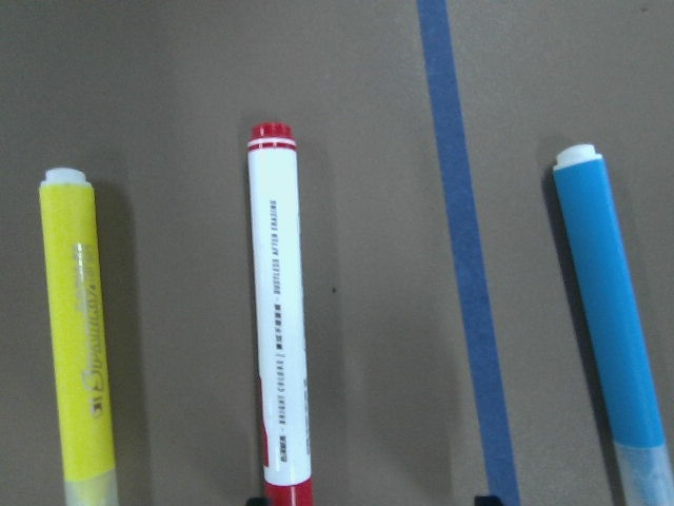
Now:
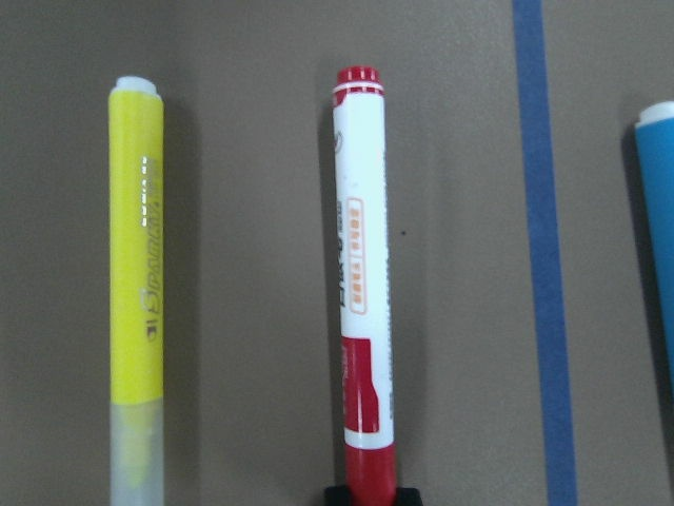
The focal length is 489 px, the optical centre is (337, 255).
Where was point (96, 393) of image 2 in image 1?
[55, 466]
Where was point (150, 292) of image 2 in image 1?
[93, 371]
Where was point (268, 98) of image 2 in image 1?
[195, 172]
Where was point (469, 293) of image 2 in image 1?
[403, 343]
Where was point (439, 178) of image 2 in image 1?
[366, 235]
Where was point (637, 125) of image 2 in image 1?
[555, 168]
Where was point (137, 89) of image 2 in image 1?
[64, 181]
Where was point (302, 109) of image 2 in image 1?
[229, 179]
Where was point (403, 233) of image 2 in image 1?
[334, 290]
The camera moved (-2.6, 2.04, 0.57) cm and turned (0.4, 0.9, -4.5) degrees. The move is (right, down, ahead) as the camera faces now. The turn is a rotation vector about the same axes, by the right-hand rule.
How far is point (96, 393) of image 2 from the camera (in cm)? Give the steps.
Match in image 1: (55, 466)
Lens distortion: small
With the camera's turn undone = (55, 466) rotated by (-0.4, -0.9, 4.5) degrees = (28, 449)
Disparity in x = 28 − 96 = -68 px
Pixels from centre = 28 − 337 = -309 px
Depth = (focal length × move right − pixels from centre × move ahead) ÷ disparity = (489 × (-2.6) − (-309) × 0.57) ÷ (-68) = (-1271.4 − (-176.13)) ÷ (-68) = -1095.27 ÷ (-68) = 16.1 cm
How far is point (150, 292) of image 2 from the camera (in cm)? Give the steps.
Match in image 1: (93, 371)
Lens distortion: small
With the camera's turn undone = (93, 371) rotated by (-0.4, -0.9, 4.5) degrees = (74, 356)
Disparity in x = 74 − 150 = -76 px
Pixels from centre = 74 − 337 = -263 px
Depth = (focal length × move right − pixels from centre × move ahead) ÷ disparity = (489 × (-2.6) − (-263) × 0.57) ÷ (-76) = (-1271.4 − (-149.91)) ÷ (-76) = -1121.49 ÷ (-76) = 14.8 cm
